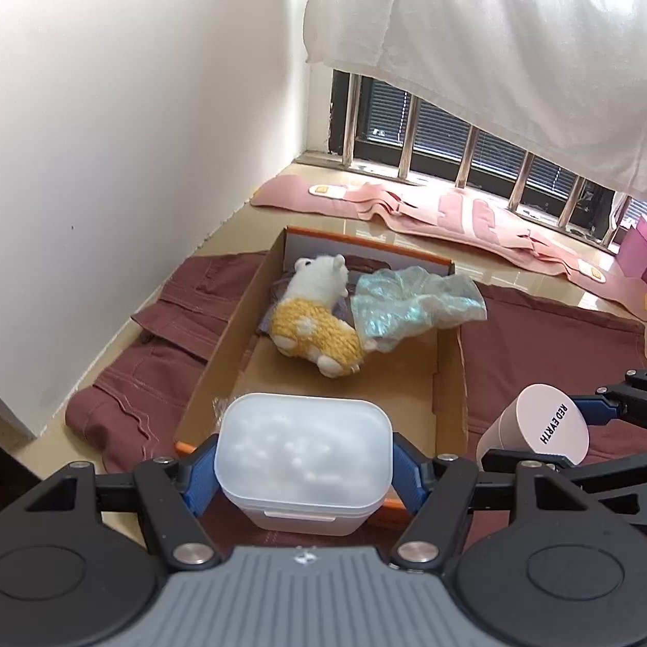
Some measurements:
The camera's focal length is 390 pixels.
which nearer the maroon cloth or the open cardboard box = The open cardboard box.
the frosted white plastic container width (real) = 6.1 cm.
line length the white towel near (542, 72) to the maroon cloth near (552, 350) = 51.0 cm.
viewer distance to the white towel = 46.6 cm.
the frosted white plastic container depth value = 12.5 cm.
